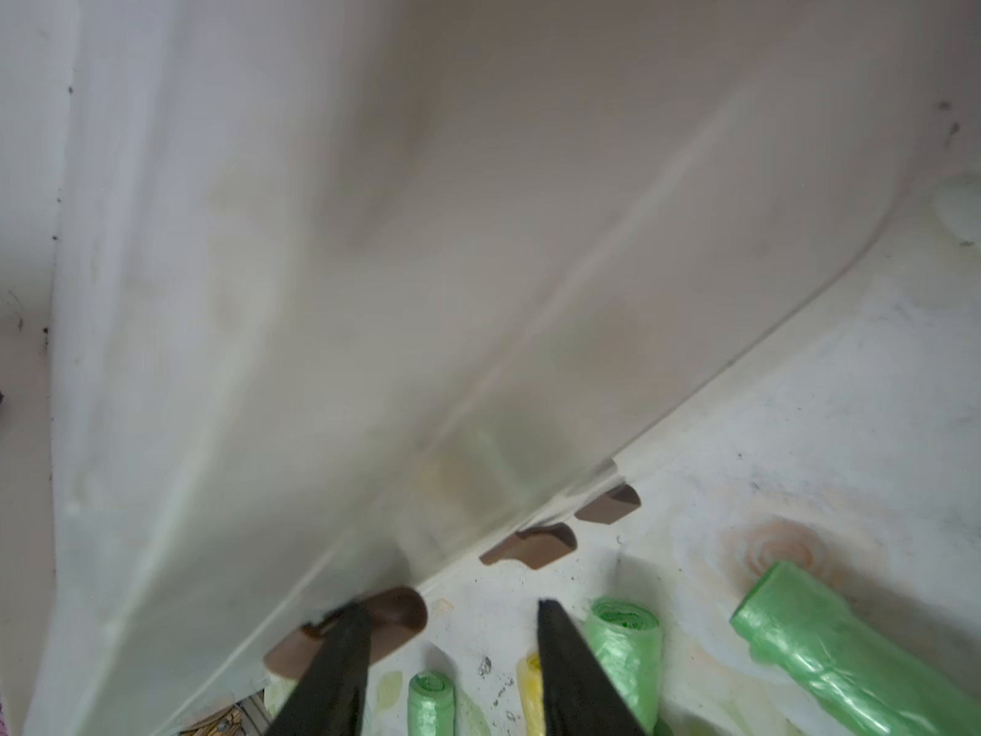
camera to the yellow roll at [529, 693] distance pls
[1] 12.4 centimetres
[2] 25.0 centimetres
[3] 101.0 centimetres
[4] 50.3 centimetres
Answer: 2
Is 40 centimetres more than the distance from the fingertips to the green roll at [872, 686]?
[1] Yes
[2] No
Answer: 1
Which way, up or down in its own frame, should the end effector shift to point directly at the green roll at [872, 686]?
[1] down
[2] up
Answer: 1
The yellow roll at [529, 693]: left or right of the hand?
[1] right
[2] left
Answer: 1
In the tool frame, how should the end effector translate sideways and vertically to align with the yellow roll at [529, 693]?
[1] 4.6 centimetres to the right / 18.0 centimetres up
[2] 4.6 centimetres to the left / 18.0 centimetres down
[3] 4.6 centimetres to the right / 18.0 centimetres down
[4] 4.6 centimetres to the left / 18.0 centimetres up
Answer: 3
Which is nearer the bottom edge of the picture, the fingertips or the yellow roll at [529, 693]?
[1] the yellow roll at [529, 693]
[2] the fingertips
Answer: 1
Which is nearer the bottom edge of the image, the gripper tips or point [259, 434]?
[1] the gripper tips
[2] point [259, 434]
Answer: 1
